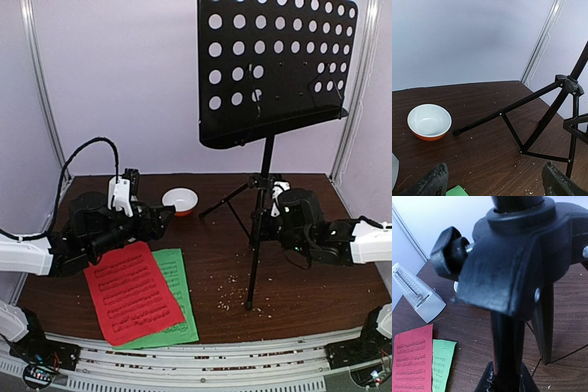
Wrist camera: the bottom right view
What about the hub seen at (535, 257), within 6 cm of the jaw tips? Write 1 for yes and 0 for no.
0
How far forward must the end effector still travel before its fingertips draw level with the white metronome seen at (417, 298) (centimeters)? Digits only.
26.3
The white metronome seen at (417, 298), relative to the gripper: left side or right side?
left
